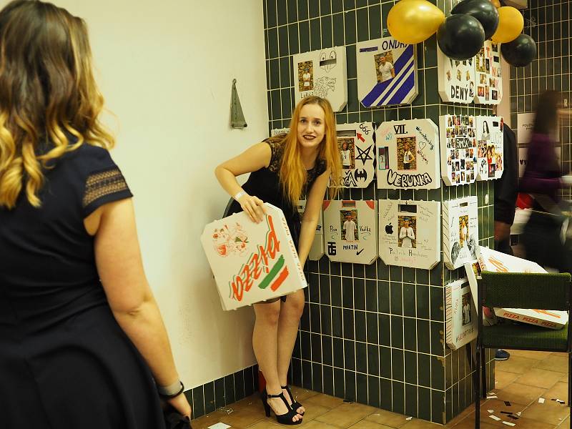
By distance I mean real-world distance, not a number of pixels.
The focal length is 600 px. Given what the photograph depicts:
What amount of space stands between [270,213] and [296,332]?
793mm

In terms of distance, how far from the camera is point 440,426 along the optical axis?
2957mm

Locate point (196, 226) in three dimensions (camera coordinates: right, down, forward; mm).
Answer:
(-466, 62, 3156)

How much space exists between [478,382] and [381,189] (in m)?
1.03

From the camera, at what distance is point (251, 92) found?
3.45m

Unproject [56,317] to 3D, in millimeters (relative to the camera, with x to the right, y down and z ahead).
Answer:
(-449, 200, 1178)

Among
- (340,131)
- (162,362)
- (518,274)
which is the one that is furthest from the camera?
(340,131)

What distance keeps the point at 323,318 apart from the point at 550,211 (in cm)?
161

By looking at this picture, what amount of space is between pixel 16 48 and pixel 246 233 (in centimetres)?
178

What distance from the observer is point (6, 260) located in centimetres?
113

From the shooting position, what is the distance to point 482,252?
3.07 metres

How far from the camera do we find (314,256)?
336 cm

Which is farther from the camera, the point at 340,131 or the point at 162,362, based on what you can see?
the point at 340,131

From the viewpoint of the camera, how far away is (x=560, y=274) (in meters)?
2.62

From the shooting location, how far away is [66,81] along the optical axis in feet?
3.75

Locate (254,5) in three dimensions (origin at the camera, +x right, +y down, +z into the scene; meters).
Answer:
(-0.18, -1.20, 3.46)

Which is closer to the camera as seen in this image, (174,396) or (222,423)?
(174,396)

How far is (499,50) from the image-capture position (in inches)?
127

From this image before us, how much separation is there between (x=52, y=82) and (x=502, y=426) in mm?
2634

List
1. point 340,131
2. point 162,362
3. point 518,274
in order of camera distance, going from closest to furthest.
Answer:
point 162,362
point 518,274
point 340,131

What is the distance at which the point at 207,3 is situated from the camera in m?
3.19

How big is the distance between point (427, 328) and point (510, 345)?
403mm

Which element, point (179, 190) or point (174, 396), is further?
point (179, 190)
